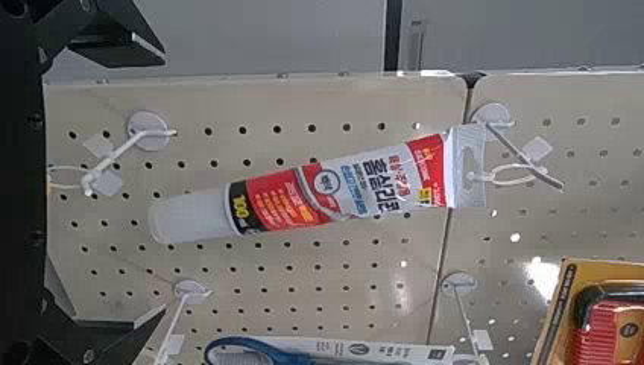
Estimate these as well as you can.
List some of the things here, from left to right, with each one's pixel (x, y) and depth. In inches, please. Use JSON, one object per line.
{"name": "white pegboard hook", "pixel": [146, 130], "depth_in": 10.7}
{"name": "white pegboard hook", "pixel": [192, 292], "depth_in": 13.6}
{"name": "white pegboard hook", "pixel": [456, 285], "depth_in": 13.7}
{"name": "white pegboard hook", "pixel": [539, 172], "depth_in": 7.7}
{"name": "red tool in packaging", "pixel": [608, 320], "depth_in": 10.3}

